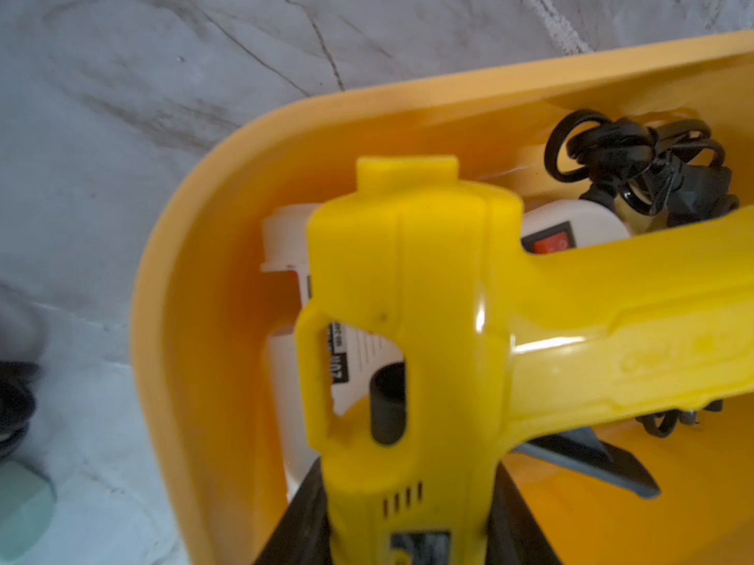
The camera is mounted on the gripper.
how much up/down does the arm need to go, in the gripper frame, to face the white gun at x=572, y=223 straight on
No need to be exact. 5 centimeters up
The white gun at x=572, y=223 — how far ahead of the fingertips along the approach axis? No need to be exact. about 4 centimeters
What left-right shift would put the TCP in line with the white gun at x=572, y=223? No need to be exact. 5 centimeters to the right
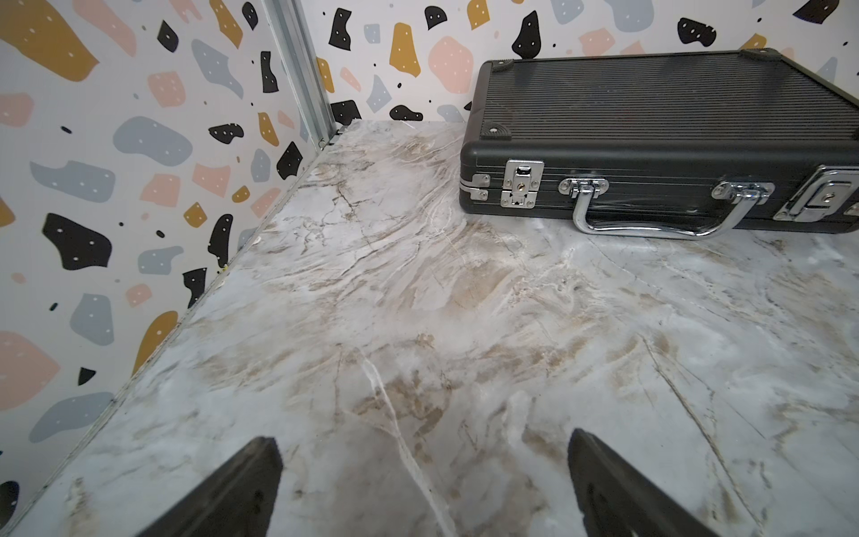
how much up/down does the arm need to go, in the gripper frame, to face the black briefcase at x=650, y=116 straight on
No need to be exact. 9 centimeters up
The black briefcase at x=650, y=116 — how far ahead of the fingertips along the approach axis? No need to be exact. about 21 centimeters
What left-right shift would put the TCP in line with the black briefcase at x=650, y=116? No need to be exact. 18 centimeters to the right
